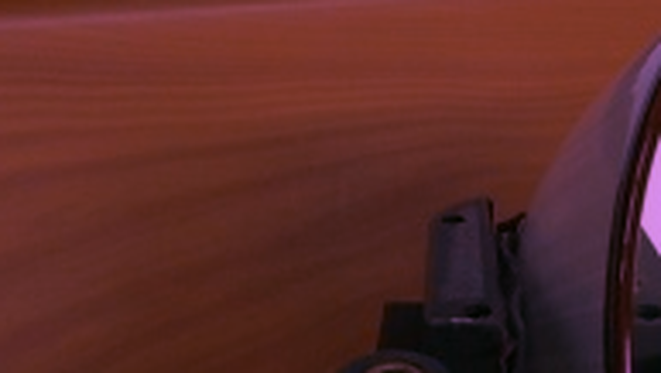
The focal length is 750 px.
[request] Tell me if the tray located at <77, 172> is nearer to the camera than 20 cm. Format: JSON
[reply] {"result": true}
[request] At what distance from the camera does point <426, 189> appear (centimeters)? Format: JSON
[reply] {"result_cm": 17.5}
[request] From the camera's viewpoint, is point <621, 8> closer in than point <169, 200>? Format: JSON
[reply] {"result": false}
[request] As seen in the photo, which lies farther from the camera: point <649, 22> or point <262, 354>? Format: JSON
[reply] {"result": "point <649, 22>"}
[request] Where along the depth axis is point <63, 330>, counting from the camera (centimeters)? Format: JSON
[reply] {"result_cm": 14.1}
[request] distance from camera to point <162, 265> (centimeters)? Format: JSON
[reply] {"result_cm": 15.1}
